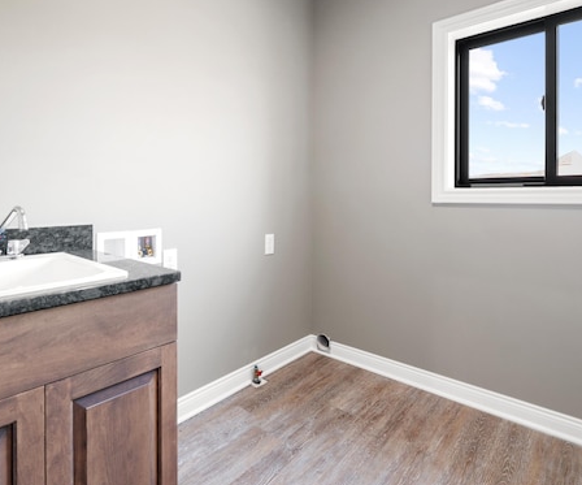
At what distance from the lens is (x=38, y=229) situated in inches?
51.5

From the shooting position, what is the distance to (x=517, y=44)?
6.54 ft

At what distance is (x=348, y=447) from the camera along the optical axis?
1.78 metres

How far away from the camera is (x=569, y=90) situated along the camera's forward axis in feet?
6.14

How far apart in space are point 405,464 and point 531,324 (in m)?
0.90

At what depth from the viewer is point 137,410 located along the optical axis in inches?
39.8

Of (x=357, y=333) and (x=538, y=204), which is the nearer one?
(x=538, y=204)

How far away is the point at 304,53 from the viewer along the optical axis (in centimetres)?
249

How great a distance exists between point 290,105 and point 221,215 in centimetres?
91

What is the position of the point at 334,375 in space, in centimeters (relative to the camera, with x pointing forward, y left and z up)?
(243, -25, -79)

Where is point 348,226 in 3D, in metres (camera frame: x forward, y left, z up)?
(2.52, -0.37, 0.12)

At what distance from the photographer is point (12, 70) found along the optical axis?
3.98 ft

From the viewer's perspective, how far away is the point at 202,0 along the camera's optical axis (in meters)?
1.80

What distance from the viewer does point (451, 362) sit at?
2220mm

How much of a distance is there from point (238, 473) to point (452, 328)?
1321 mm

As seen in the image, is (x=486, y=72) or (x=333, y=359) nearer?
(x=486, y=72)

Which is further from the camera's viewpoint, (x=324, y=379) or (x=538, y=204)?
(x=324, y=379)

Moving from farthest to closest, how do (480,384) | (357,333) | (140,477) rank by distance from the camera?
(357,333) → (480,384) → (140,477)

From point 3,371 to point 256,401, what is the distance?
1.52 metres

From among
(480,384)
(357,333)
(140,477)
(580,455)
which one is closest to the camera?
(140,477)

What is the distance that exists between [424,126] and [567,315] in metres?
1.13

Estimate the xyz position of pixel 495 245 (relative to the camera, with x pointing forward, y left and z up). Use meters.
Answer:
(2.02, -1.02, 0.00)

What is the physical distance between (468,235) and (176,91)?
167cm
